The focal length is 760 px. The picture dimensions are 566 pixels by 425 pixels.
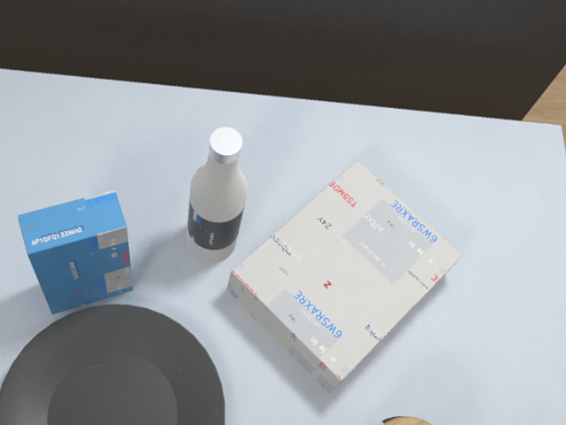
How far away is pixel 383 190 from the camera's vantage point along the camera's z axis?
0.909 metres

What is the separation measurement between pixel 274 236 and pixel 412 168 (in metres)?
0.240

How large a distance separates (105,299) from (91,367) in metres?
0.080

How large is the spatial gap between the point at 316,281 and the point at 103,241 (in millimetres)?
246

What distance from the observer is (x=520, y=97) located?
116.7cm

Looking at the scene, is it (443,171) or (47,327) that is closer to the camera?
(47,327)

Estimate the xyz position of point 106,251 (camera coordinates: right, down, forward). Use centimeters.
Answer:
(-17.4, 3.8, 74.7)

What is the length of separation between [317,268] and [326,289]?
0.026m

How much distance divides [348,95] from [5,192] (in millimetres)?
530

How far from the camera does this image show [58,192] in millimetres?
914

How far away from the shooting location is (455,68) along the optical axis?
1106mm

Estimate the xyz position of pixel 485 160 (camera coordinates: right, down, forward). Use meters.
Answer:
(0.267, -0.068, 1.021)

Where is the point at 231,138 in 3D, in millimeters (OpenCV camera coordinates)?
(-48, -69, 712)

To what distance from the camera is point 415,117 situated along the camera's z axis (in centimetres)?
103.6

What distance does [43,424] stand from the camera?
79.3cm

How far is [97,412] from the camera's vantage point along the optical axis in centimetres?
80.7

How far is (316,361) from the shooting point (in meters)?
0.821

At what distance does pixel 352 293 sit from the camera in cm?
84.7

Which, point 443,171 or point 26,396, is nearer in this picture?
point 26,396

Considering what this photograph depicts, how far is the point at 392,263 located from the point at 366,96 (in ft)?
1.260
